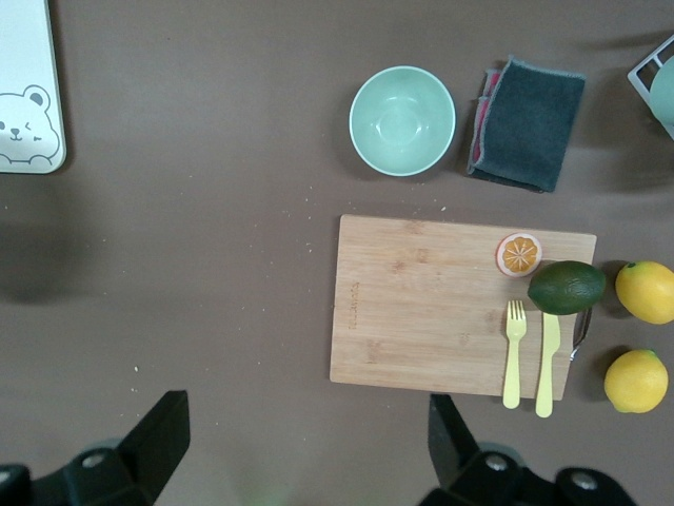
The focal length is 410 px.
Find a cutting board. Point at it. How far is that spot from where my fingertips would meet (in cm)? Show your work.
Where the fingertips would meet: pixel (312, 403), depth ≈ 16.4 cm
Cutting board: pixel (422, 290), depth ≈ 54.2 cm
Forward = object depth − fingertip depth = 54.2 − 16.4 = 37.8 cm
Right of the fingertips ≈ 12.1 cm
Down from the fingertips ≈ -1.2 cm
Total distance = √(forward² + right² + down²) = √(37.8² + 12.1² + (-1.2)²) = 39.7 cm
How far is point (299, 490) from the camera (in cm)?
63.9
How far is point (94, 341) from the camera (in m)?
0.600
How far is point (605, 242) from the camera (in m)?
0.528
